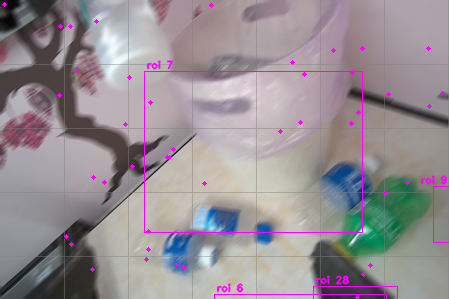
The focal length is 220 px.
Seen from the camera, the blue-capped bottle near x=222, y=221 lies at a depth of 410 mm.
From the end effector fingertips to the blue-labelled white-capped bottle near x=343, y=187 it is 352 mm.
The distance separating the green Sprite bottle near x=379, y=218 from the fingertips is 342 mm.
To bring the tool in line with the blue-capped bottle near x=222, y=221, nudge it right.
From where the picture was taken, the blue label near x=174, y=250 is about 401 mm away.
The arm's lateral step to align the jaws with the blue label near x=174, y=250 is 49 mm to the left.
